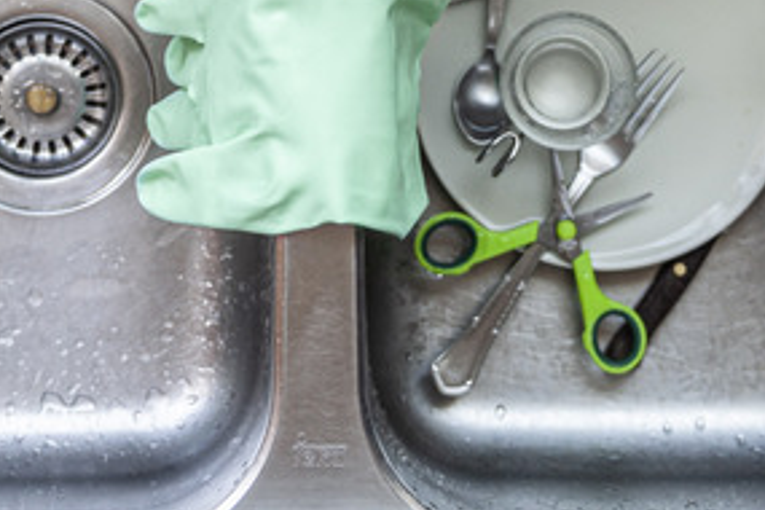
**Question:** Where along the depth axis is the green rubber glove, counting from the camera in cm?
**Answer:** 73.8

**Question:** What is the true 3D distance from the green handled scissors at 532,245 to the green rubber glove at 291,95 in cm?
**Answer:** 17.4

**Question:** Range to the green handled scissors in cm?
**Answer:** 83.8

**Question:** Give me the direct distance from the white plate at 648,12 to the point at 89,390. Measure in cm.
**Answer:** 34.3

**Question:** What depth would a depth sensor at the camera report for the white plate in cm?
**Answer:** 85.4

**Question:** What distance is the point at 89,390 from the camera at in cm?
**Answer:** 85.4

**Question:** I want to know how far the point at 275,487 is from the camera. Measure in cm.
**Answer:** 75.8

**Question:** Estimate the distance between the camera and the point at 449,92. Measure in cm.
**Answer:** 84.6

